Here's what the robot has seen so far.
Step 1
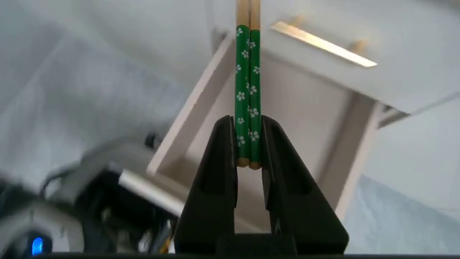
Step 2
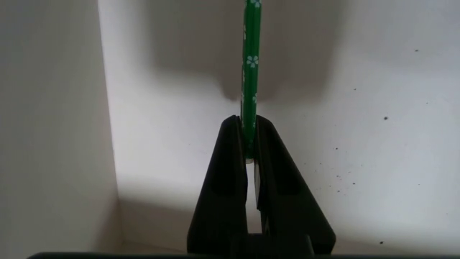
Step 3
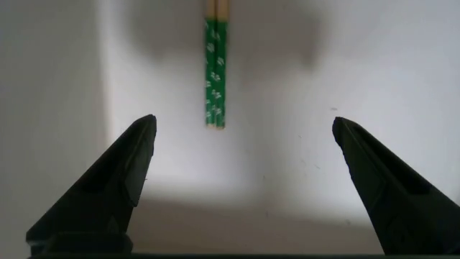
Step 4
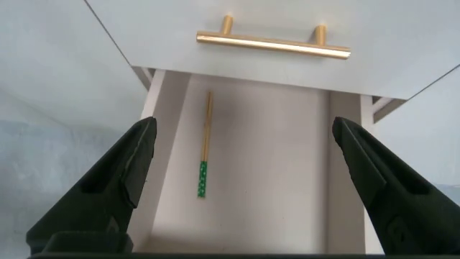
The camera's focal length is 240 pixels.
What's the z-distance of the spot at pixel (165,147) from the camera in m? 0.416 meters.
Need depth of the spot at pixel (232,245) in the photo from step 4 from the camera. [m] I'd estimate 0.408 meters.
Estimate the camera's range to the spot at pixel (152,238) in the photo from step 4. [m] 0.423 meters from the camera.
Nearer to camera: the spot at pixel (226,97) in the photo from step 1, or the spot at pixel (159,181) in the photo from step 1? Pretty sure it's the spot at pixel (159,181) in the photo from step 1.
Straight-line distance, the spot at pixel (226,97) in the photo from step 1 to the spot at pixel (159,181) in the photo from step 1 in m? About 0.250 meters, straight-line.
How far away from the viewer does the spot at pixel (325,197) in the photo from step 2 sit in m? That's 0.163 meters.
